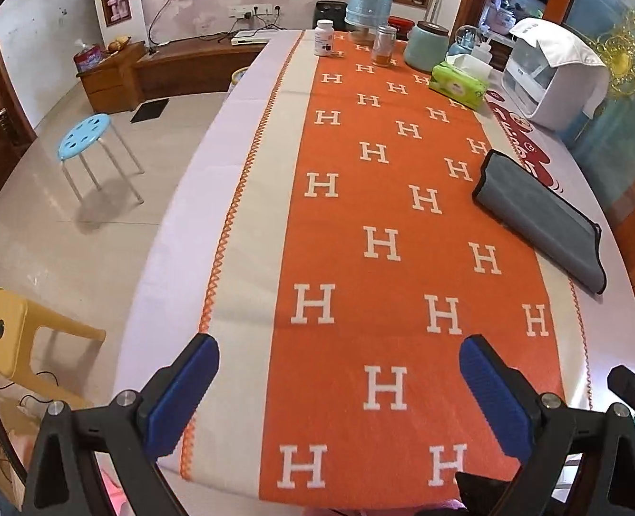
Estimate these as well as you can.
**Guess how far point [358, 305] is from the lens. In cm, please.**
about 31 cm

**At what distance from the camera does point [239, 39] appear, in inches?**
about 60 in

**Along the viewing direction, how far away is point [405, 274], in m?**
about 0.33 m

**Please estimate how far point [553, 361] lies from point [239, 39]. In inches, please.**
about 87 in

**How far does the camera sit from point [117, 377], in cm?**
about 25 cm

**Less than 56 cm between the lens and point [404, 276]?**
yes

